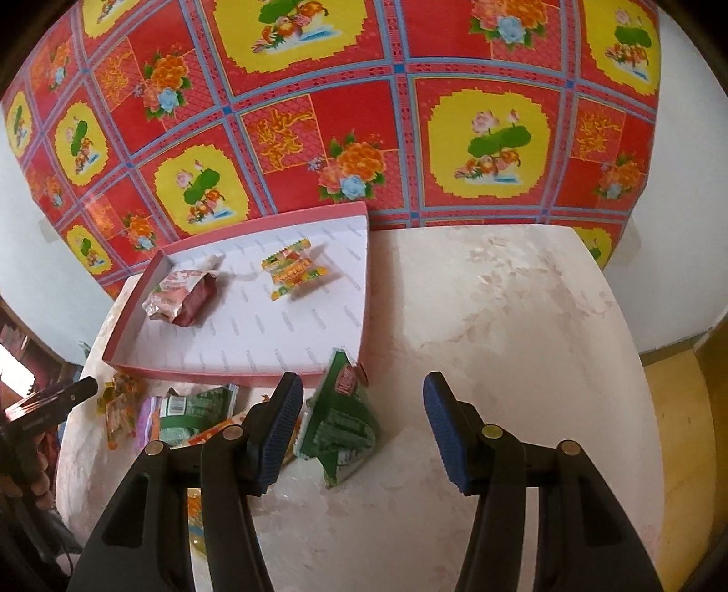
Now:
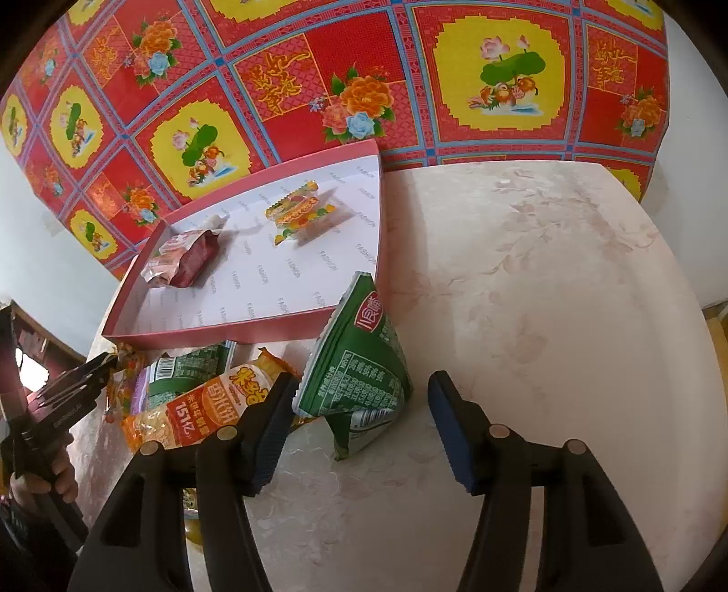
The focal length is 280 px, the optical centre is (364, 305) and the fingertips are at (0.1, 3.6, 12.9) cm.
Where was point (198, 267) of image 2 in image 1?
[198, 307]
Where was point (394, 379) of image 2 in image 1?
[368, 428]
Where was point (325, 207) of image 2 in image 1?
[317, 269]
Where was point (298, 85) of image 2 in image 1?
[299, 144]
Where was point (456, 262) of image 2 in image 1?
[427, 328]
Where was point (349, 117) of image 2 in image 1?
[343, 179]
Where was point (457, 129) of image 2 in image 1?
[441, 195]
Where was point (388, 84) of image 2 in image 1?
[382, 151]
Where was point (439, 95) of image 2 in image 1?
[428, 165]
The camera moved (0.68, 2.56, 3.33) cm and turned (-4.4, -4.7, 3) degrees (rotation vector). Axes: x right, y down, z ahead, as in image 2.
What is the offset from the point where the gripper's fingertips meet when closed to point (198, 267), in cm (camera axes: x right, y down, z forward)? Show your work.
Match in image 1: (198, 307)
Lens distortion: large, but it has little effect on this depth
Without the rotation = (198, 307) rotated by (4.4, 4.7, -3) degrees = (227, 294)
Disparity in x = 227 - 198 = 29 px
Pixels from centre = 227 - 364 = -137 px
Depth = (focal length * move right - pixels from centre * move ahead) / disparity = (280 * 0.68 - (-137) * 3.33) / 29 = (190.4 - (-456.21)) / 29 = 646.61 / 29 = 22.3 cm
Right of the camera ~ -15.2 cm
Down from the camera ~ -3.5 cm
From the fingertips = (right, down, depth) - fingertips = (-15.2, -3.5, 22.3) - (0.1, 3.6, 12.9) = (-15.3, -7.1, 9.4) cm
Between the fingers? no
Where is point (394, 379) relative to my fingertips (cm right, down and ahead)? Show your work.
Match in image 1: (368, 428)
Lens distortion: too large to triangulate
Depth by eye ~ 10.2 cm
Right of the camera = (x - centre x) * depth / focal length = (394 - 364) * 10.2 / 280 = 1.1 cm
Down from the camera = (y - centre y) * depth / focal length = (379 - 305) * 10.2 / 280 = 2.7 cm
From the fingertips = (right, down, depth) - fingertips = (1.1, 2.7, 10.2) - (0.1, 3.6, 12.9) = (1.0, -0.9, -2.7) cm
Between the fingers? maybe
